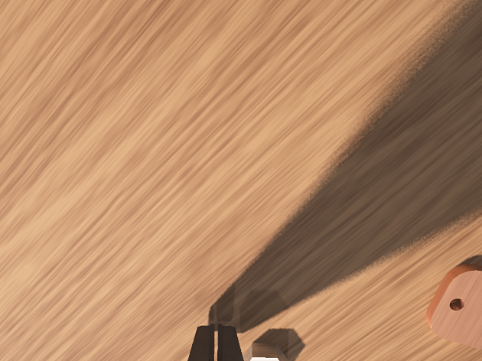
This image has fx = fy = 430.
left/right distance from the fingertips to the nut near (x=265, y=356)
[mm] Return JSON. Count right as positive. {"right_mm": 15}
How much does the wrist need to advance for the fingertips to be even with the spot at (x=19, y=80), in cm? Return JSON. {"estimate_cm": 0.8}
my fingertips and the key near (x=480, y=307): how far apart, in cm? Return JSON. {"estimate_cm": 7.6}
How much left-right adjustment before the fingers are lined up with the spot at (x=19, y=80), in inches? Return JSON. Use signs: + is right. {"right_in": -2.1}
